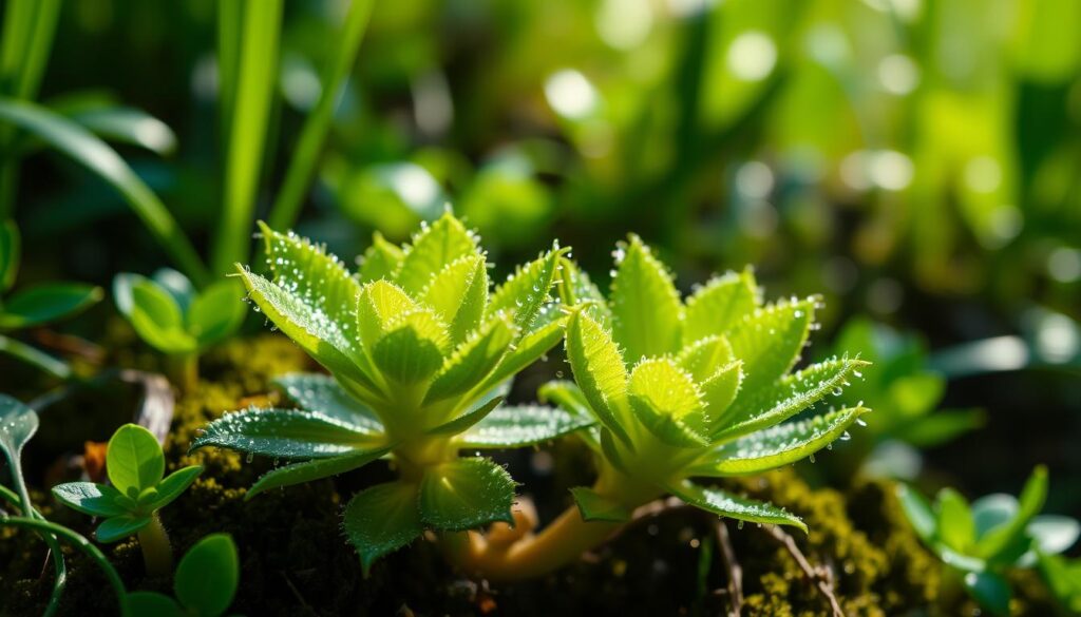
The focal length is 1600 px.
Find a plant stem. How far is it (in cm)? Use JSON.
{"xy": [548, 540], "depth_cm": 23.0}
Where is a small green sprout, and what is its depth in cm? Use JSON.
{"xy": [680, 401], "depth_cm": 20.4}
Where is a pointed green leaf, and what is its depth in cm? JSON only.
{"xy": [286, 435], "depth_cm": 21.3}
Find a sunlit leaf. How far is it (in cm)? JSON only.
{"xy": [644, 305], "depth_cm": 22.9}
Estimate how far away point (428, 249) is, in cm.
22.3
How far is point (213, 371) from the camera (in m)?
0.274
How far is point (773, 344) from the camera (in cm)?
22.5
